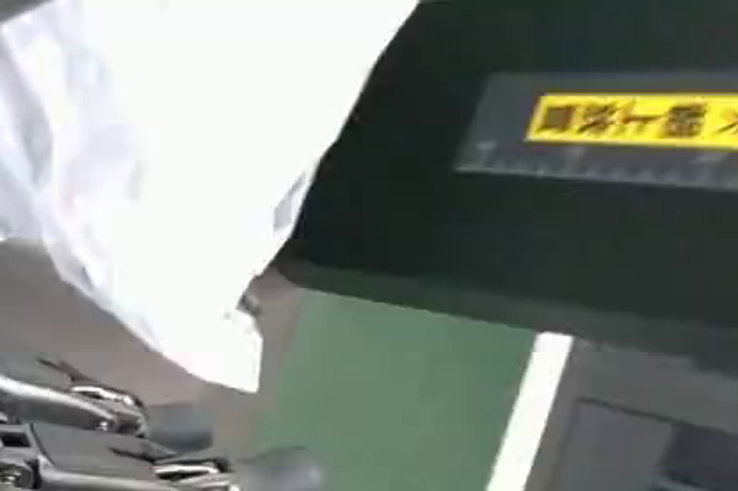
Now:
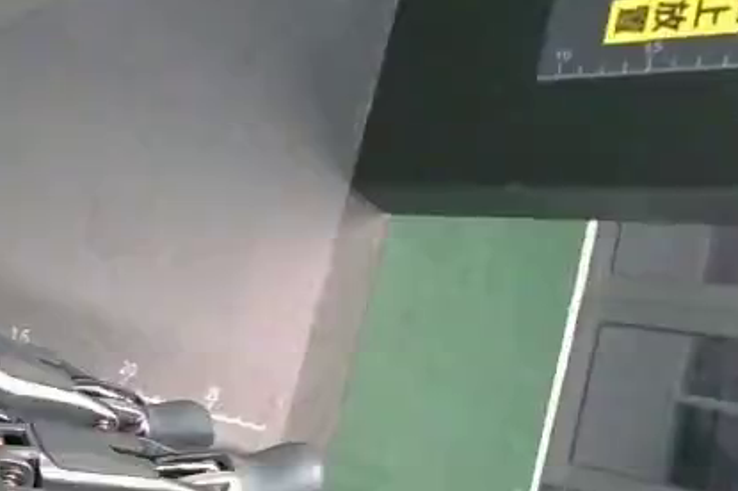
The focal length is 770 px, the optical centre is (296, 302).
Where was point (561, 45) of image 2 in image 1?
[484, 135]
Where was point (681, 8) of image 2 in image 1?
[609, 112]
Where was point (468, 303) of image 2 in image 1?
[399, 384]
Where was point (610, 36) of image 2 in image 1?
[534, 132]
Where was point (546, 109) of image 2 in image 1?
[462, 202]
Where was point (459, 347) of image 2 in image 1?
[385, 430]
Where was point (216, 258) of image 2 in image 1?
[85, 325]
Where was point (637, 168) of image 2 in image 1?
[543, 278]
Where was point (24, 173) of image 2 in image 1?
out of view
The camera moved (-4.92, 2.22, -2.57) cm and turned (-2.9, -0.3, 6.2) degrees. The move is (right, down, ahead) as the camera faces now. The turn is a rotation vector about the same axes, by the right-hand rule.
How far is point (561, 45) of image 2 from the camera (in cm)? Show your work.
In image 1: (484, 135)
Lens distortion: small
With the camera's turn undone = (484, 135) rotated by (2.9, 0.3, -6.2) degrees = (469, 74)
Shift in x = 469 - 561 = -92 px
Pixels from centre = 469 - 296 = 173 px
Depth = (focal length * move right - pixels from centre * move ahead) / shift = (770 * (-4.92) - 173 * (-2.57)) / (-92) = (-3788.4 - (-444.61)) / (-92) = -3343.79 / (-92) = 36.3 cm
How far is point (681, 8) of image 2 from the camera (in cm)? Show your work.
In image 1: (609, 112)
Lens distortion: small
With the camera's turn undone = (609, 112) rotated by (2.9, 0.3, -6.2) degrees = (594, 36)
Shift in x = 594 - 681 = -87 px
Pixels from centre = 594 - 296 = 298 px
Depth = (focal length * move right - pixels from centre * move ahead) / shift = (770 * (-4.92) - 298 * (-2.57)) / (-87) = (-3788.4 - (-765.86)) / (-87) = -3022.54 / (-87) = 34.7 cm
